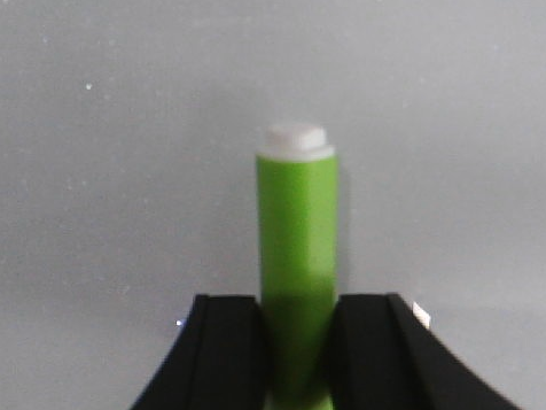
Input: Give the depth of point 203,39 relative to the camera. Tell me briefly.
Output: 106 millimeters or so.
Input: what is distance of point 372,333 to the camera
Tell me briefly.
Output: The camera is 98 millimeters from point 372,333.
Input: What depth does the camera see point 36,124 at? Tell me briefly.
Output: 111 millimeters or so.
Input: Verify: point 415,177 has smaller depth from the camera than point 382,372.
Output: No
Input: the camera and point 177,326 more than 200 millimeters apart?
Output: No
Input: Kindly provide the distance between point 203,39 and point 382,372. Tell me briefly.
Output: 67 millimeters
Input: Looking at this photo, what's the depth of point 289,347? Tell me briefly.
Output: Estimated at 105 millimeters.
